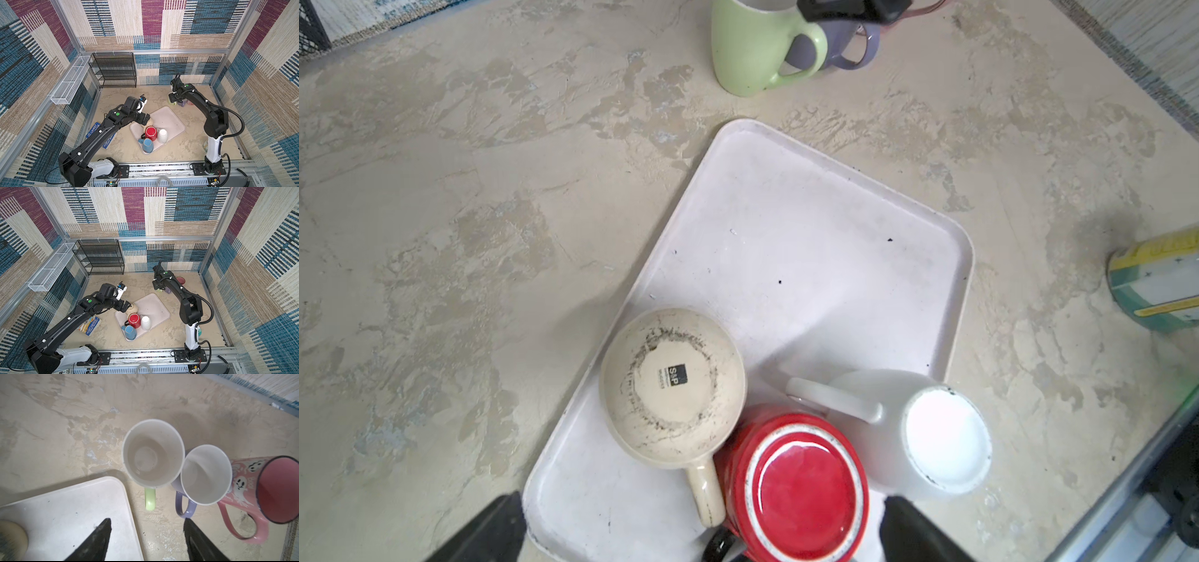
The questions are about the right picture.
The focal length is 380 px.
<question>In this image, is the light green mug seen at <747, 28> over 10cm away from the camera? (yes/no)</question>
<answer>yes</answer>
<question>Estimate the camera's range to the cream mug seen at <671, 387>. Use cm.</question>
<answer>The range from the camera to the cream mug seen at <671, 387> is 22.2cm.</answer>
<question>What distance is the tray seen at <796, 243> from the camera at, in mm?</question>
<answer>Relative to the camera, the tray seen at <796, 243> sits at a depth of 363mm.</answer>
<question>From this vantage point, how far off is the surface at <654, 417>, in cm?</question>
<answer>Looking through the camera, the surface at <654, 417> is about 21.5cm away.</answer>
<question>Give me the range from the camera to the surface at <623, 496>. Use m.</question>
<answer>From the viewpoint of this photo, the surface at <623, 496> is 0.279m away.</answer>
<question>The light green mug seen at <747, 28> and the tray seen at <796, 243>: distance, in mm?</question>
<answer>From the light green mug seen at <747, 28> to the tray seen at <796, 243> it is 179mm.</answer>
